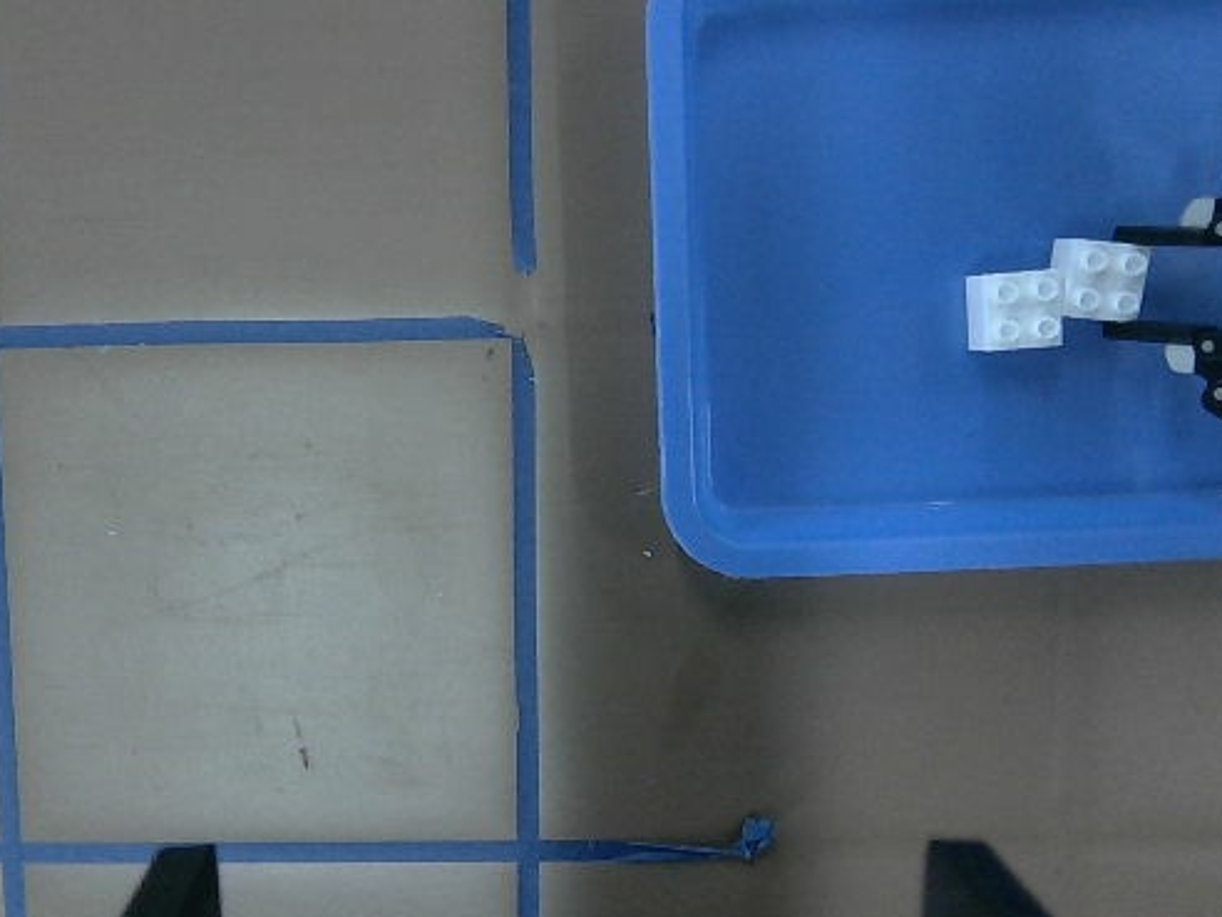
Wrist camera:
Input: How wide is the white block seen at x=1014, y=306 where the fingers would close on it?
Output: ~1.5 inches.
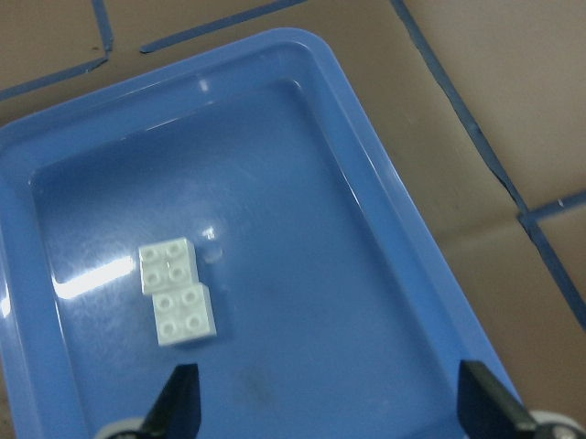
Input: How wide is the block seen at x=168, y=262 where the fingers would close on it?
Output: ~1.4 inches.
